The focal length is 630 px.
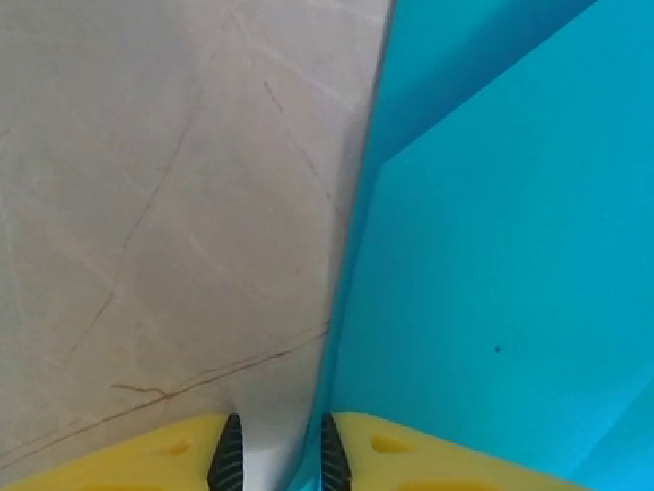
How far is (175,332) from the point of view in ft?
0.273

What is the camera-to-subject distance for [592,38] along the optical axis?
8.6cm

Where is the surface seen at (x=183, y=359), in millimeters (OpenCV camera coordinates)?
(-20, 16, 85)

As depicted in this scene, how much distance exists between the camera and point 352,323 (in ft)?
0.304

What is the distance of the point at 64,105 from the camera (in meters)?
0.067

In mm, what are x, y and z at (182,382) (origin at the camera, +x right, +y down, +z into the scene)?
(-20, 19, 86)

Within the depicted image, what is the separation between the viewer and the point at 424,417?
103 mm

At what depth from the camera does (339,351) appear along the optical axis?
0.094m

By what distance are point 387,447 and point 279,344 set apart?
2.1 centimetres

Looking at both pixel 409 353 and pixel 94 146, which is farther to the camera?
pixel 409 353

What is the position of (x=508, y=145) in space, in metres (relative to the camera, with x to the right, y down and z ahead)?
(0.025, -0.014, 0.088)

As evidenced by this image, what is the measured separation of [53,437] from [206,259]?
1.25 inches

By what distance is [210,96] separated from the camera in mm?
73

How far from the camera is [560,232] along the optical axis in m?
0.096

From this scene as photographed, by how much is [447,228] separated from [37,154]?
0.055 m

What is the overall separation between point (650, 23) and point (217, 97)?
61 mm

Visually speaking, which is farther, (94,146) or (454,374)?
(454,374)

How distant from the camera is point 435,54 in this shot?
0.265ft

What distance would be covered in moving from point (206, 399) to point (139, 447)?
0.046 ft
